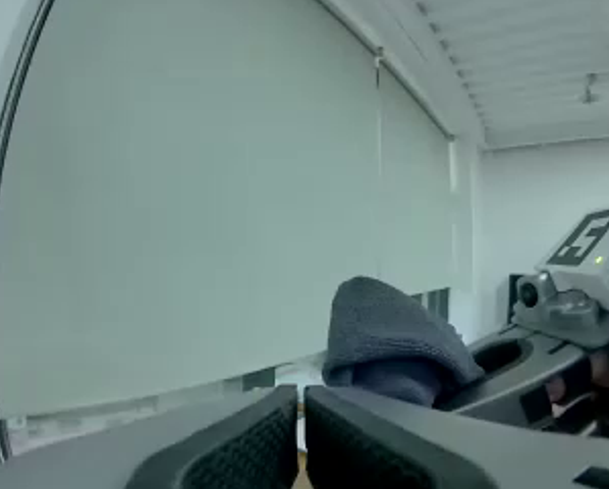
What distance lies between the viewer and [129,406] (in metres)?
1.09

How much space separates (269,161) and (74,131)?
70.7cm

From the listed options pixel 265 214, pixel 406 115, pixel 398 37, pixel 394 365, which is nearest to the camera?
pixel 394 365

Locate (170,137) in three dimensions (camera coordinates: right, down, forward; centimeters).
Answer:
(-41.5, -33.2, 87.2)

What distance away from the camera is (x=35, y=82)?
56.9cm

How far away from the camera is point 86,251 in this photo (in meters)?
0.69

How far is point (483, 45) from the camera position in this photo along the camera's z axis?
7.149 feet

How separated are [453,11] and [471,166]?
1892mm

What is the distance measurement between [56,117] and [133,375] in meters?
0.73

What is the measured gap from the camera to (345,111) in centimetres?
163.3

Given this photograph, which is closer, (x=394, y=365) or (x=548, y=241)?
(x=394, y=365)

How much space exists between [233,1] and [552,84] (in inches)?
126.79

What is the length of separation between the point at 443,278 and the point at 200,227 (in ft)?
8.51

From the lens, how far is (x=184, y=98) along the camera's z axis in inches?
35.66

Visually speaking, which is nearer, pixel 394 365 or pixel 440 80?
pixel 394 365

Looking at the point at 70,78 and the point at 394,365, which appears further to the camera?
the point at 70,78

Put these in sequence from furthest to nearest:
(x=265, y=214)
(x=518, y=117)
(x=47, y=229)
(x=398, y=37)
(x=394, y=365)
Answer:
(x=518, y=117), (x=398, y=37), (x=265, y=214), (x=47, y=229), (x=394, y=365)

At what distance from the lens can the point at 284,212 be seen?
124.3 cm

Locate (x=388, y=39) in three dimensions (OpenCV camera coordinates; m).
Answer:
(0.603, -1.457, 1.911)

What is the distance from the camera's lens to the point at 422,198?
2.49 m

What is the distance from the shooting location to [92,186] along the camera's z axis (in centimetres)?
70.1

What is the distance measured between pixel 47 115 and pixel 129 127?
227 mm

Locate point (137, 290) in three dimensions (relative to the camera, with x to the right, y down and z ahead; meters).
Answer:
(-0.467, 0.130, 0.790)
